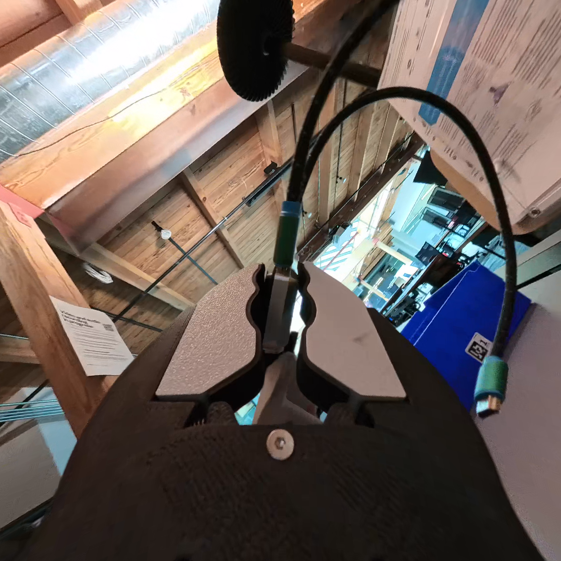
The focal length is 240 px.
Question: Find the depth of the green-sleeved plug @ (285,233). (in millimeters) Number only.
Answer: 119

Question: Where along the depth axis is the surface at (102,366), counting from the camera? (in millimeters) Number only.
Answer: 885

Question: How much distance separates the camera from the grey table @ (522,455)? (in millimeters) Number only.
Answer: 218

